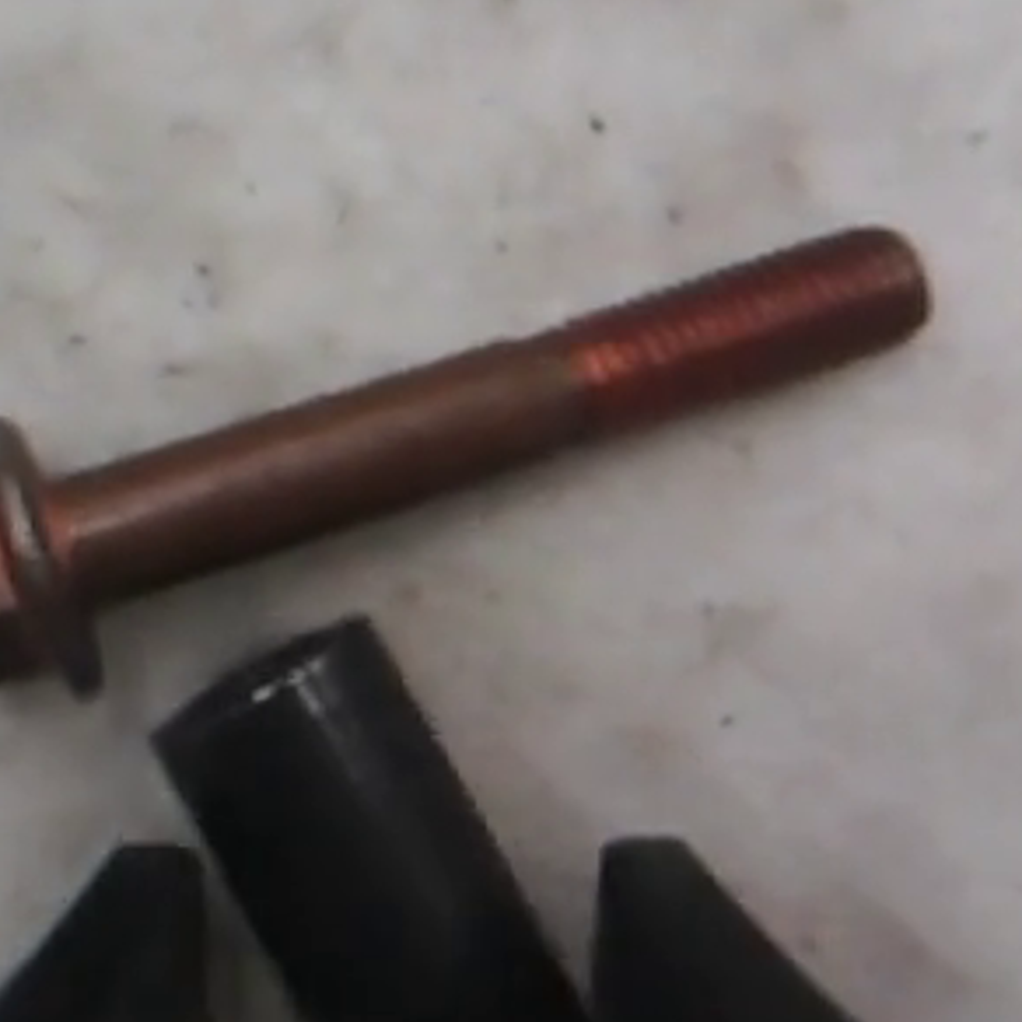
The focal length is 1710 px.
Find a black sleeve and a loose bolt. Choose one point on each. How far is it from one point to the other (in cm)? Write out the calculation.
Black sleeve: at (369, 939), depth ≈ 11.4 cm
Loose bolt: at (407, 446), depth ≈ 11.8 cm
Difference across the image ≈ 3.3 cm
Depth difference = 11.8 - 11.4 = 0.4 cm
Distance = √(difference across the image² + depth difference²) = √(3.3² + 0.4²) = 3.3 cm
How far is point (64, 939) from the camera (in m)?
0.099
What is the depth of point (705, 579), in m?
0.129
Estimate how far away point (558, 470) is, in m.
0.128
